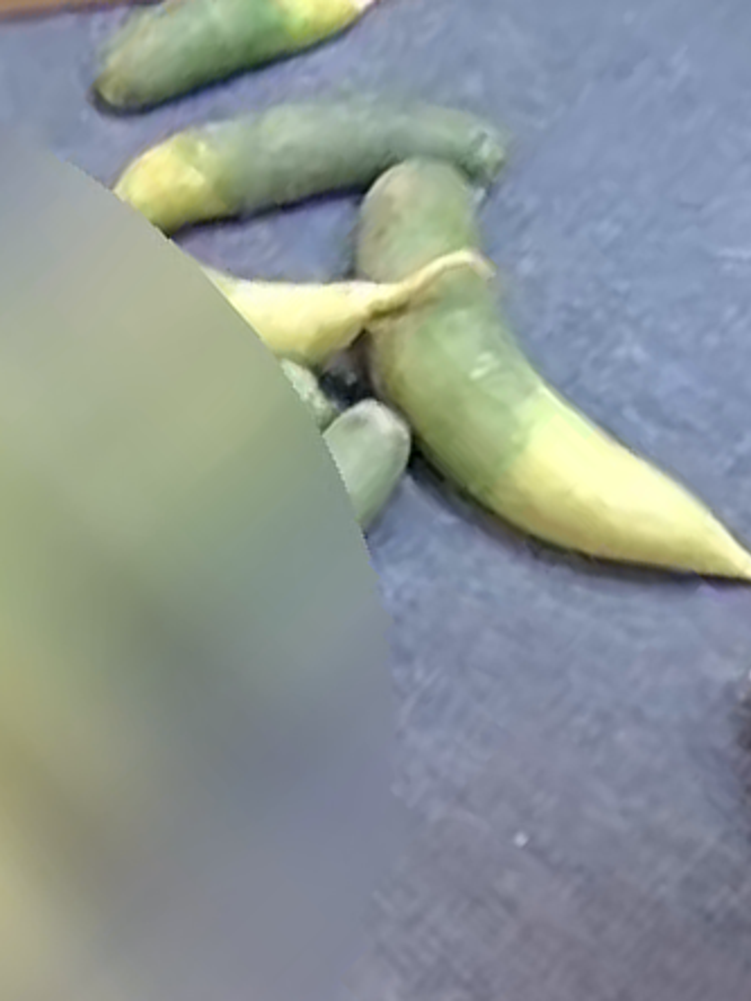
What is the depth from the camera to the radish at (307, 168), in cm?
86.1
